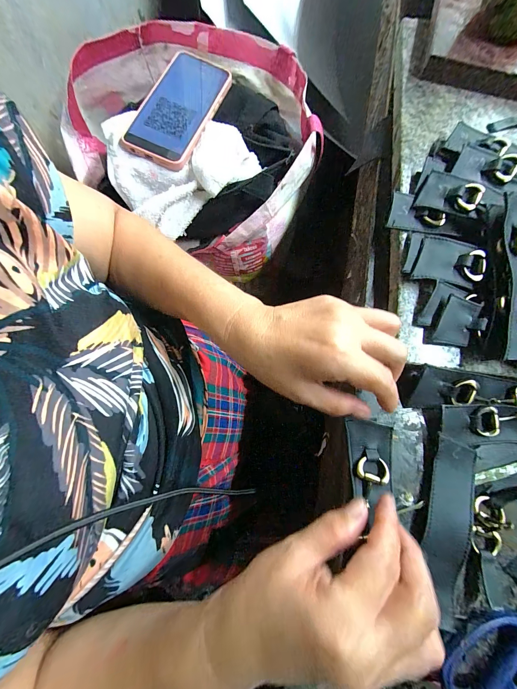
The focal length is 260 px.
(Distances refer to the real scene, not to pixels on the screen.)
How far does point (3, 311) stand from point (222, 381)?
0.704ft

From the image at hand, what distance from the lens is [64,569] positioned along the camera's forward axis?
0.16 metres

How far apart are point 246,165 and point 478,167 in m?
0.24

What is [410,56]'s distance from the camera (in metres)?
0.29

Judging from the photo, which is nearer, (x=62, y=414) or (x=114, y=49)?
(x=62, y=414)

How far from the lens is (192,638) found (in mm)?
160

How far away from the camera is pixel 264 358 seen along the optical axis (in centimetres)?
18.5

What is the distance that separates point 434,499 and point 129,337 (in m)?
0.28

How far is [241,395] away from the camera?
356 mm

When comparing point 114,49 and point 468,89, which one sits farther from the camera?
point 114,49

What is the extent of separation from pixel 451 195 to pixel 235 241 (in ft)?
0.78

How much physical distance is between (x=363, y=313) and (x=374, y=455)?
0.380ft

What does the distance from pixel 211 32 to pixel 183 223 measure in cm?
26.8

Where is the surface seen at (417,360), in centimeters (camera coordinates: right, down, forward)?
(13.3, 1.3, 21.9)

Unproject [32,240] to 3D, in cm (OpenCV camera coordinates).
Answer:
(-14.0, -6.5, 16.3)

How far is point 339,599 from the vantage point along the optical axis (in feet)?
0.44

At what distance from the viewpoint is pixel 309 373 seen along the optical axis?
17.2cm

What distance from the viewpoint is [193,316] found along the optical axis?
0.735 feet

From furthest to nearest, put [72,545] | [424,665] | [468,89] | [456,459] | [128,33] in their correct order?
[128,33], [468,89], [456,459], [72,545], [424,665]

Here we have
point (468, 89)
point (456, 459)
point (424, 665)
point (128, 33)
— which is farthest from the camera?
point (128, 33)

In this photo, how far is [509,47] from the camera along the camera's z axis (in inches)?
10.35

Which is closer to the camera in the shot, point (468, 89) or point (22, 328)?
point (22, 328)

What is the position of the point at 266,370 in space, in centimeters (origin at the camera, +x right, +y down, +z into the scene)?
(0.6, 1.9, 18.8)
